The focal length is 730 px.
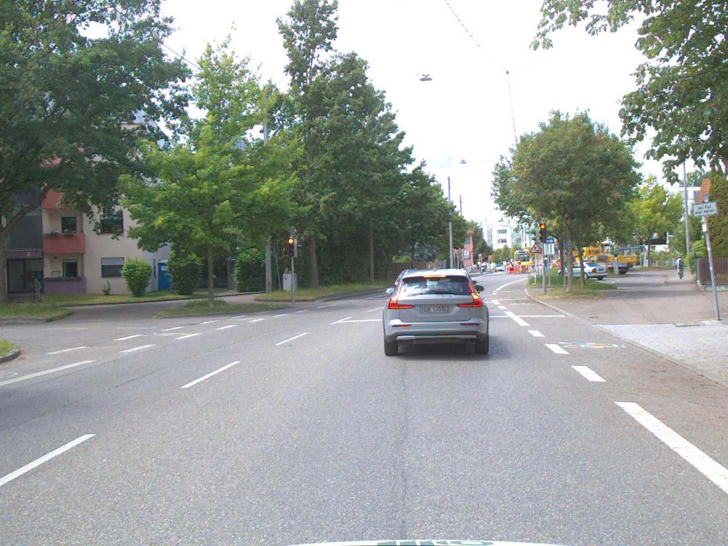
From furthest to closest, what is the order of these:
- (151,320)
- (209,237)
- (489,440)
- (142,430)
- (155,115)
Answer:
(155,115) > (209,237) > (151,320) > (142,430) > (489,440)

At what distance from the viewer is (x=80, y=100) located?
33.1 metres

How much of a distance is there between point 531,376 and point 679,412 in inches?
98.6

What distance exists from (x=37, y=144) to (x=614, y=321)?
27103 mm

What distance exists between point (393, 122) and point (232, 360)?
1702 inches

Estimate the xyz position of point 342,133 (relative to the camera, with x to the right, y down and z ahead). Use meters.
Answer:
(-1.22, -7.52, 41.72)

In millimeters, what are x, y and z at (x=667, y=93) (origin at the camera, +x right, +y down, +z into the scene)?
(4652, -2632, 11059)

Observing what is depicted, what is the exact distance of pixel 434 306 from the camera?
12.3 meters

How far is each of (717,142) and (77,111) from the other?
3088 centimetres

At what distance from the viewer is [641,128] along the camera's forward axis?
1187cm

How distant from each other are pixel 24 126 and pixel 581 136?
2301cm

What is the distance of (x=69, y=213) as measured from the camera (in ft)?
161

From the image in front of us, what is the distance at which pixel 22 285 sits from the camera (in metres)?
47.9

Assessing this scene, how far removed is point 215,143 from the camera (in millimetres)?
31442

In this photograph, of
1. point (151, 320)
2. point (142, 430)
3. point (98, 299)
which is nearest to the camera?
point (142, 430)

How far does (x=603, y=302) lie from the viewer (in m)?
26.8

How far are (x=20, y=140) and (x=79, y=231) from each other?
15.7 meters

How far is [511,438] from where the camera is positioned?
6655 millimetres

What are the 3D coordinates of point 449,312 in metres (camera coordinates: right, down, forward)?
(1.44, 0.63, 12.24)

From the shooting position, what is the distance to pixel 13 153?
3214cm

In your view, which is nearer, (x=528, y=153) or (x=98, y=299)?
(x=528, y=153)

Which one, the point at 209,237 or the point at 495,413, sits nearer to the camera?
the point at 495,413

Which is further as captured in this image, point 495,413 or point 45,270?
point 45,270
